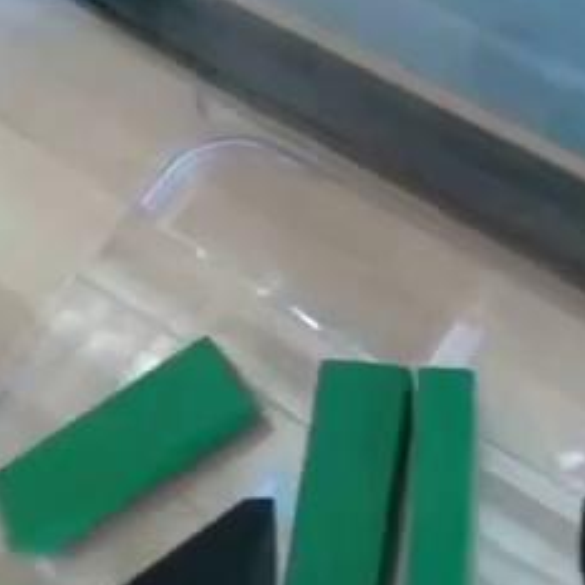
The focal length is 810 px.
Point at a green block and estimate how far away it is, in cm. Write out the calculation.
Location: (182, 409)
Endpoints: (4, 528), (235, 375)
Size in the image = sqrt((235 - 4)^2 + (528 - 375)^2) = 277 px
Real size ≈ 7.4 cm
Depth = focal length * real size / size in the image = 810 * 7.4 / 277 = 21.6 cm
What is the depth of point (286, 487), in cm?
21.6
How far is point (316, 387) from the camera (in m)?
0.222
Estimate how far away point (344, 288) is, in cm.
23.0
